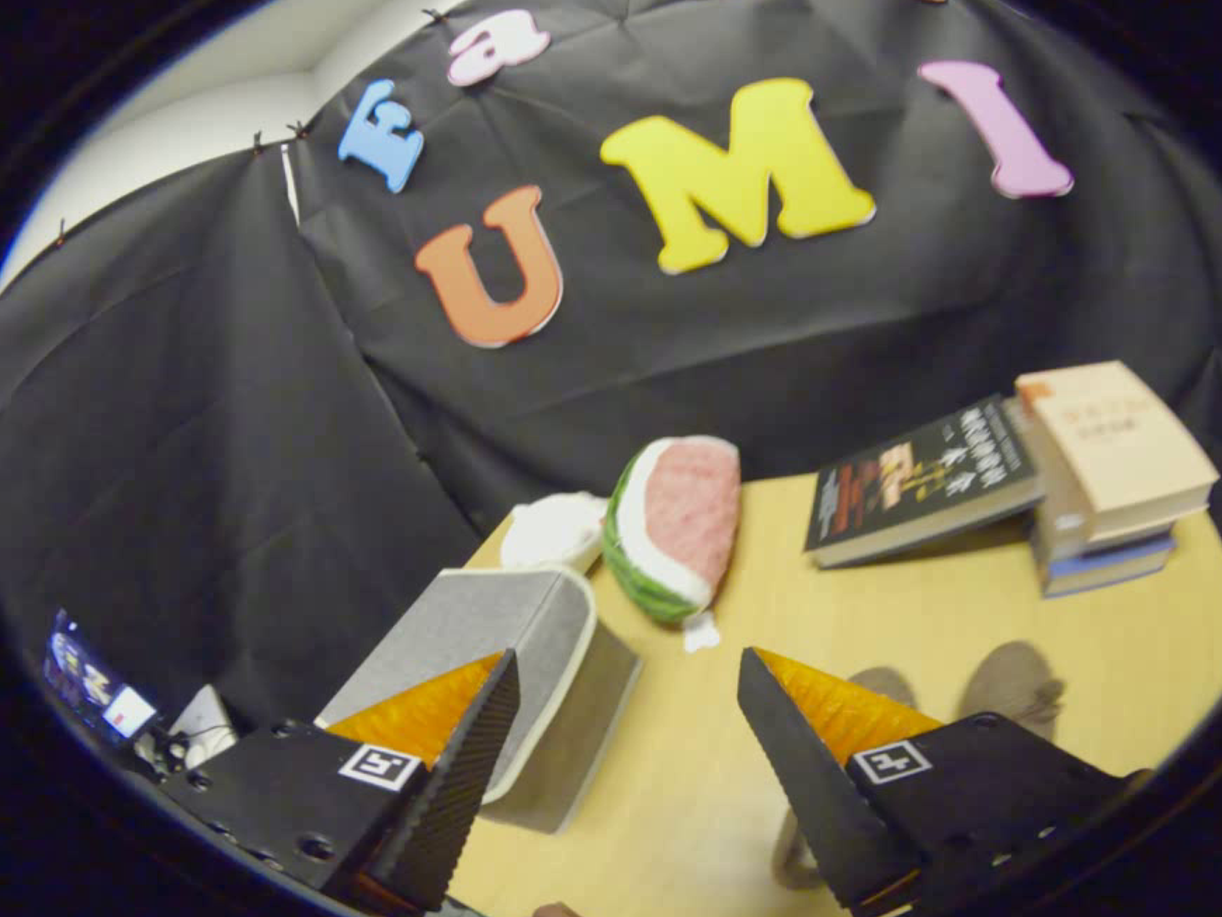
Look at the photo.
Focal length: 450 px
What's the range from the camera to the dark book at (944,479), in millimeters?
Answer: The camera is 394 mm from the dark book at (944,479).
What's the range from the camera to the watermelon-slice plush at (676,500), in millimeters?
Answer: The camera is 501 mm from the watermelon-slice plush at (676,500).
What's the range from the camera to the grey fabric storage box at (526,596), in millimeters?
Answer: The camera is 366 mm from the grey fabric storage box at (526,596).
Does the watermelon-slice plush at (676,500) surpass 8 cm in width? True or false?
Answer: True.
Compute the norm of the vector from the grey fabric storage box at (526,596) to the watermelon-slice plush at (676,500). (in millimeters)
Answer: ~210 mm
